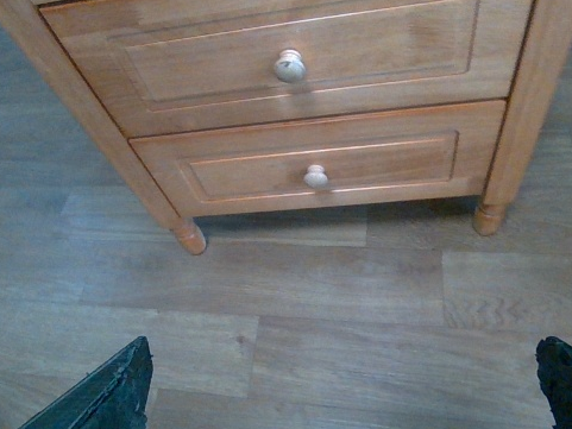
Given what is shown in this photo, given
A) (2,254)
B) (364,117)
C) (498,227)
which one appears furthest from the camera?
(2,254)

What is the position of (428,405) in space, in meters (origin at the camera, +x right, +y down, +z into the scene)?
(0.166, 0.223, 0.533)

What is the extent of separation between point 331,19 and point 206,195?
27.3 centimetres

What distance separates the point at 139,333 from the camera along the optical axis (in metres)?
0.663

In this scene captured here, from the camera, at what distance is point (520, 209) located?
65.0cm

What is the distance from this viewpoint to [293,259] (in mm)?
680

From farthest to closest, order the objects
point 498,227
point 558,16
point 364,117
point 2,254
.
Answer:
point 2,254 > point 498,227 > point 364,117 > point 558,16

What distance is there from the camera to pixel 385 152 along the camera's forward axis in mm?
486

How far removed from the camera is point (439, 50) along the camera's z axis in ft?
1.243

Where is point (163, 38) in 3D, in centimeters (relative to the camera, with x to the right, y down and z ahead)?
(-9.7, -14.0, 38.6)

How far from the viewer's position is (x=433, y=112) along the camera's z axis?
433 mm

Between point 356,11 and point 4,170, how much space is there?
2.688 ft

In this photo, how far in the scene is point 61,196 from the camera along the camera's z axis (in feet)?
2.785

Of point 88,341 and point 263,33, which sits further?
point 88,341

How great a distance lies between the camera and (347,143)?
47.7 centimetres

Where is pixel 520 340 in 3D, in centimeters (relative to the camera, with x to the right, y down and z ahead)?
(28.2, 15.2, 55.3)

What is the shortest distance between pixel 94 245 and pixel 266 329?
33.5 cm

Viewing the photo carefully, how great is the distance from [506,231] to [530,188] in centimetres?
8.2

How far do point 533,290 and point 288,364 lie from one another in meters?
0.324

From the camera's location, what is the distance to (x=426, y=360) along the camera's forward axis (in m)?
0.562

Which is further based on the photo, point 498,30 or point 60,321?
point 60,321

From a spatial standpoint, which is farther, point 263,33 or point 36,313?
point 36,313

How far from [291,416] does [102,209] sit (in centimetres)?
47.8
